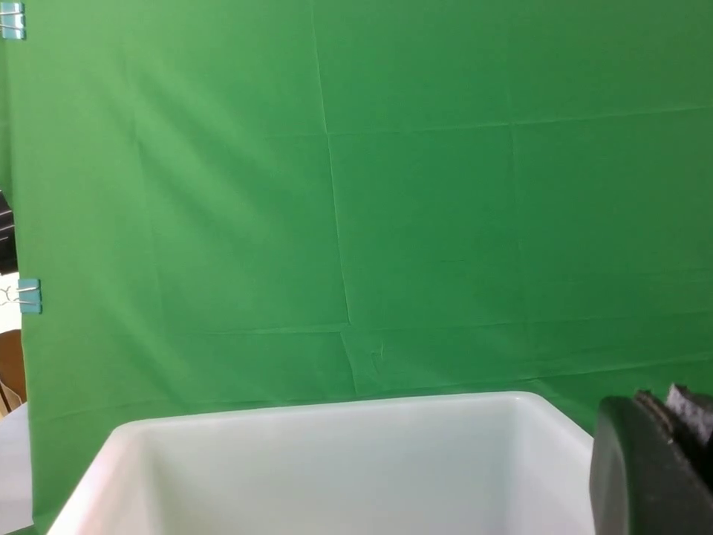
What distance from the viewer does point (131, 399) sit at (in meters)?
0.696

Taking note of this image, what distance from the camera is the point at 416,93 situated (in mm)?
664

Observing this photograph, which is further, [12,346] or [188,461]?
[12,346]

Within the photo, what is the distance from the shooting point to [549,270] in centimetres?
67.9

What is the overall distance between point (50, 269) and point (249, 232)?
0.196 meters

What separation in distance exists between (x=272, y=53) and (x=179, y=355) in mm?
313

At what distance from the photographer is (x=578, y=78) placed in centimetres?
66.1

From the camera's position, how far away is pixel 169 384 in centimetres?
69.4

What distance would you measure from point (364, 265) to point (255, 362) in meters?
0.148

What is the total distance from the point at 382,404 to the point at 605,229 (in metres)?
0.289

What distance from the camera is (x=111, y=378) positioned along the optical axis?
2.275 feet

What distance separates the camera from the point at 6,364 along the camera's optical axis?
1.848 metres

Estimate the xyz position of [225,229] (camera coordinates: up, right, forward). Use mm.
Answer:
(38, -130, 679)

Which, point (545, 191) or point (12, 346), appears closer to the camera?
point (545, 191)

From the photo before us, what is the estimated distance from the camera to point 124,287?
2.247ft

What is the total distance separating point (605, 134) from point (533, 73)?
9.6 cm

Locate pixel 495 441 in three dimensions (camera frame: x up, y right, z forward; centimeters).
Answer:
(-17.1, 13.5, 64.7)

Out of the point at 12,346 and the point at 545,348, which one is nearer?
the point at 545,348

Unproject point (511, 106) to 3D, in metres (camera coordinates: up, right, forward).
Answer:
(0.161, 0.155, 0.664)

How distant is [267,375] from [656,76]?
496mm

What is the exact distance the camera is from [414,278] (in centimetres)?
68.1
